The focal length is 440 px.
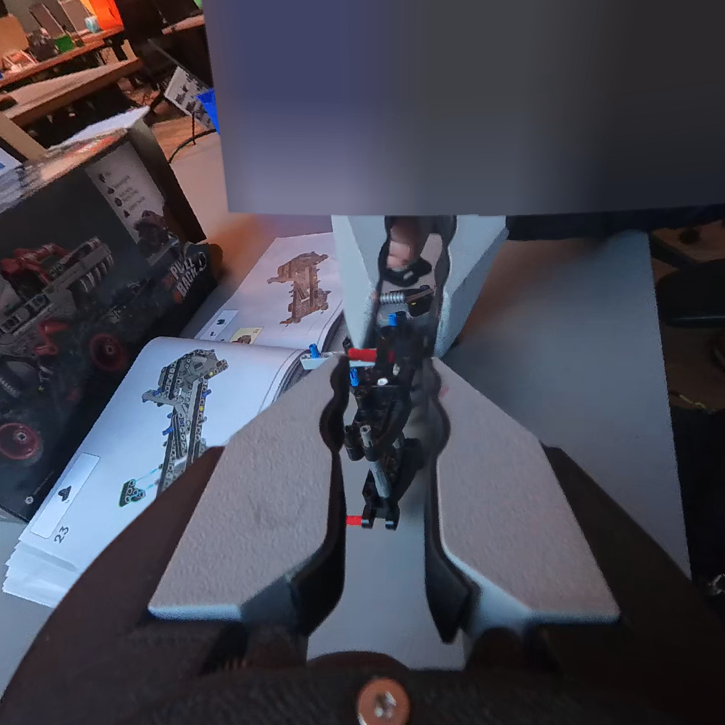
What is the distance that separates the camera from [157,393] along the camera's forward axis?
0.312 m

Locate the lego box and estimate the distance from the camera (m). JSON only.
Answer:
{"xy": [6, 331], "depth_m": 0.278}

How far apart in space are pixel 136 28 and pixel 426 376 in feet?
17.764

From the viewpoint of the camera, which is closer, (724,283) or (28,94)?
(724,283)

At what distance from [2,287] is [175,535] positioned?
28.2cm

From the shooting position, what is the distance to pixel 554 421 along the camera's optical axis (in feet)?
0.786

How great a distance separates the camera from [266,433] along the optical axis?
0.098 m

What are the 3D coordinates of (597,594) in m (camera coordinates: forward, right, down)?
(0.060, 0.035, 0.035)

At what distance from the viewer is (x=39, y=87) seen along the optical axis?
2129 millimetres

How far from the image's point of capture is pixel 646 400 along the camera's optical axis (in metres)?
0.233

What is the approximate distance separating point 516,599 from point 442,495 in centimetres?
2.3

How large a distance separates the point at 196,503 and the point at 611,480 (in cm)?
20.1

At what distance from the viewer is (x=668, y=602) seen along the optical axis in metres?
0.059

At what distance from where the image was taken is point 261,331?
0.369m

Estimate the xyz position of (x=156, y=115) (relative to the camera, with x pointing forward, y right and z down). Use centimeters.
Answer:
(451.5, -192.3, -226.5)

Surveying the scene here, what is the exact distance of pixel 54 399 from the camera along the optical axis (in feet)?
0.989

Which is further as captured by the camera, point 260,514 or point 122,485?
point 122,485

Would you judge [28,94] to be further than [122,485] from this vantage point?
Yes
